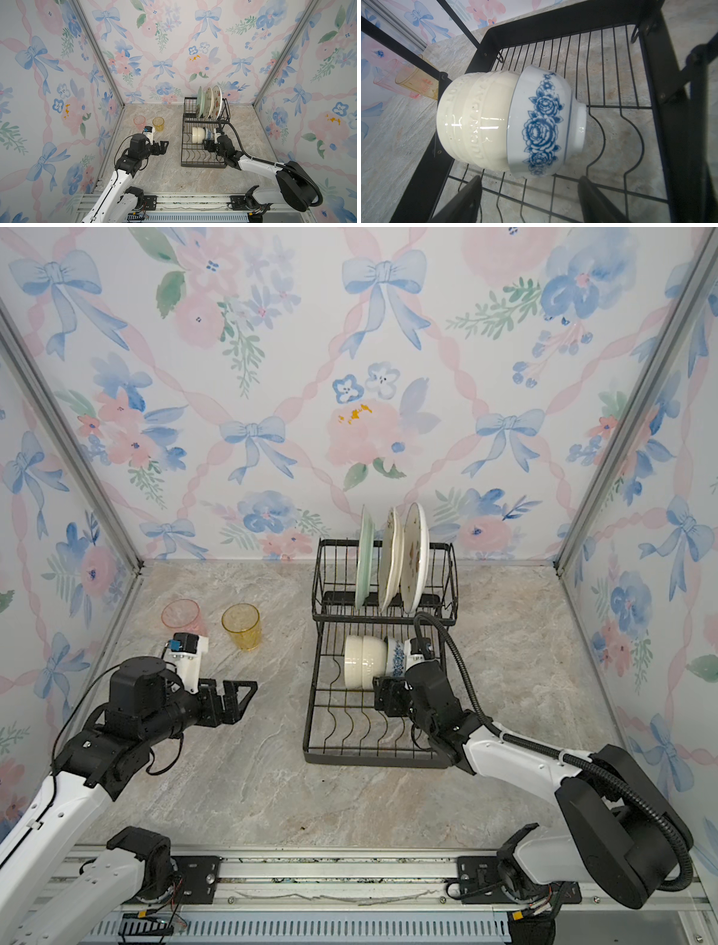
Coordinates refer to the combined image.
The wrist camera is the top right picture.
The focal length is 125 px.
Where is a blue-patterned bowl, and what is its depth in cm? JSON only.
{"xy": [544, 125], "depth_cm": 9.1}
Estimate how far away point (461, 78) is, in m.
0.14
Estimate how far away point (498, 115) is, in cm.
10.4
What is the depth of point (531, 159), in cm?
9.6
